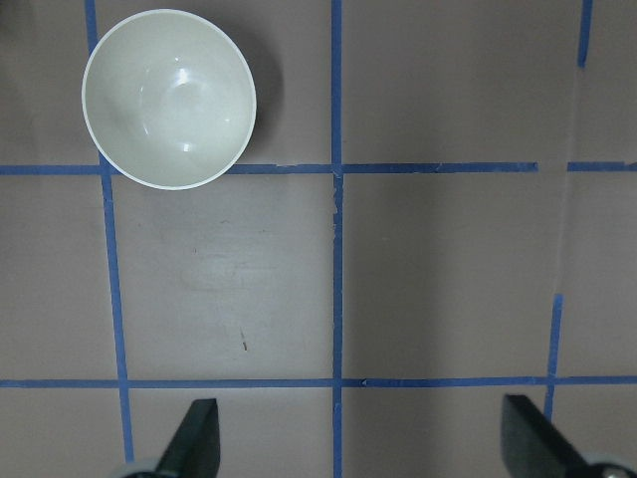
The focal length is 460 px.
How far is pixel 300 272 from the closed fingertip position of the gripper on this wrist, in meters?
0.341

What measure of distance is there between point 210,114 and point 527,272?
0.373 m

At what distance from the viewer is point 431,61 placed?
460mm

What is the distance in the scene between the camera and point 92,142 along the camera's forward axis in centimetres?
47.5

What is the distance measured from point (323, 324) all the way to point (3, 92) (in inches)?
16.05

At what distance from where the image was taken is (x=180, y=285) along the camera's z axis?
0.501 metres

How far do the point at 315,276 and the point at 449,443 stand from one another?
0.254m

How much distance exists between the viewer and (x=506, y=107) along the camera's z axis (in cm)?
46.8

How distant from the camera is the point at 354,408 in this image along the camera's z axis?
0.528 m

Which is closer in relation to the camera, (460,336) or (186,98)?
(186,98)

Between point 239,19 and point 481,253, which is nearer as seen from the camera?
point 239,19

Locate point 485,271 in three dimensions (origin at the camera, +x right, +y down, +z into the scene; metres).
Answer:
(0.177, 0.033, 0.499)

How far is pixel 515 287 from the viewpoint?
1.648 ft

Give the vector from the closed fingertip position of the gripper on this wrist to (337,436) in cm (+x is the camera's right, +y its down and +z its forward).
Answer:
(0.7, 16.9, 37.4)

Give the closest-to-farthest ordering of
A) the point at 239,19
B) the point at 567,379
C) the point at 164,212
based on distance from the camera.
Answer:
1. the point at 239,19
2. the point at 164,212
3. the point at 567,379

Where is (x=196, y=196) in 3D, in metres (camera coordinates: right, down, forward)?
(-0.131, -0.046, 0.485)

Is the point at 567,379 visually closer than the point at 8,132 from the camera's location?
No

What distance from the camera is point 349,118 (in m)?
0.470

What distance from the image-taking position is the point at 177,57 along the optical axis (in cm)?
44.5

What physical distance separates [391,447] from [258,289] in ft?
0.797

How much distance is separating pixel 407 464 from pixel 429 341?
15.5cm

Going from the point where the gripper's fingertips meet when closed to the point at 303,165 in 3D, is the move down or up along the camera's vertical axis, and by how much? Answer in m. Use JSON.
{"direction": "up", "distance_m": 0.135}

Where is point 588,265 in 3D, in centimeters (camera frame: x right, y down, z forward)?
(28.9, 2.6, 49.8)

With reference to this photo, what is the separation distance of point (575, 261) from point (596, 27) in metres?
0.237

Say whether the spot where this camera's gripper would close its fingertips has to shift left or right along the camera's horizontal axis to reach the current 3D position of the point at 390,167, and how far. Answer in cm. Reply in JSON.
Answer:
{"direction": "right", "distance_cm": 6.0}

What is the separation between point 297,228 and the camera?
0.490m

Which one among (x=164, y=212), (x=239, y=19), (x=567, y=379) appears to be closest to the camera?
(x=239, y=19)
